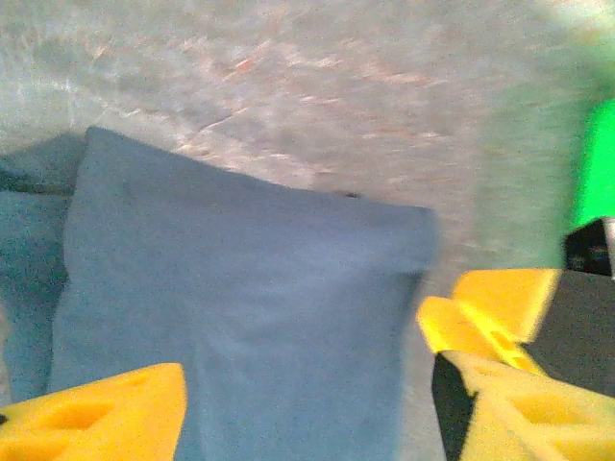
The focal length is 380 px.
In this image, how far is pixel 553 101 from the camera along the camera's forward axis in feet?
1.18

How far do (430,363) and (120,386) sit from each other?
29.9cm

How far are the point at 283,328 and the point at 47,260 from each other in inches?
4.69

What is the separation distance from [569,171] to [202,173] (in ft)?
1.30

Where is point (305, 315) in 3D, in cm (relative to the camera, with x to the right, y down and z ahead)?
(0.1, 4.9, 22.0)

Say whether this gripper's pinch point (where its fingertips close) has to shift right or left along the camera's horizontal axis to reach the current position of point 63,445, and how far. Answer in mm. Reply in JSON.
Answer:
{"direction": "left", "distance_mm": 38}

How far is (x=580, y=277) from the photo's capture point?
0.15 meters

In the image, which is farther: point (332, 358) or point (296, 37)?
point (332, 358)

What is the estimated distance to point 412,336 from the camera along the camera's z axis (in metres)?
0.30

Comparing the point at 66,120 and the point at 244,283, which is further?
the point at 244,283

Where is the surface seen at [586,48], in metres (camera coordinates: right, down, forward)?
(0.286, -0.185, 0.378)

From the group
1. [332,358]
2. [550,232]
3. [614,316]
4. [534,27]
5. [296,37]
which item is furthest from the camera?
[550,232]

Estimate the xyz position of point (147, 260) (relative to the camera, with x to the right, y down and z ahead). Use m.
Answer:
(-0.070, 0.013, 0.170)

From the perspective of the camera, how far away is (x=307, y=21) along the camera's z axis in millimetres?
213

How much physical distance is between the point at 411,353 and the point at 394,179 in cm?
14.5

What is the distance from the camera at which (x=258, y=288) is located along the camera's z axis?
0.20 m

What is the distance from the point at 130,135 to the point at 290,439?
7.40 inches

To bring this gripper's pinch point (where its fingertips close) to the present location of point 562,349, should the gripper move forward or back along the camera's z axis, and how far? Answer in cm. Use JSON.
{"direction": "forward", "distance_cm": 4.5}

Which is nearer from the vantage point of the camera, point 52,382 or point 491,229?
point 52,382

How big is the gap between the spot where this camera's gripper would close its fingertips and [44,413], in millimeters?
54

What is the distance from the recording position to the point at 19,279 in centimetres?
14.8

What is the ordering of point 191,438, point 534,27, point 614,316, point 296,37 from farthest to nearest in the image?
point 534,27
point 296,37
point 191,438
point 614,316

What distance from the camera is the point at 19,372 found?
0.15 metres

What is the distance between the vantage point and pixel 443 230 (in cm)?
30.4

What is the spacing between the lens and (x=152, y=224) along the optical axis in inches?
6.71

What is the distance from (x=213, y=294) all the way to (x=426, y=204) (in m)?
0.18

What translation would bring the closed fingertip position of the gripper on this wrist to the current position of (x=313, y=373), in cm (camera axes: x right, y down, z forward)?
(0.5, 5.1, 13.5)
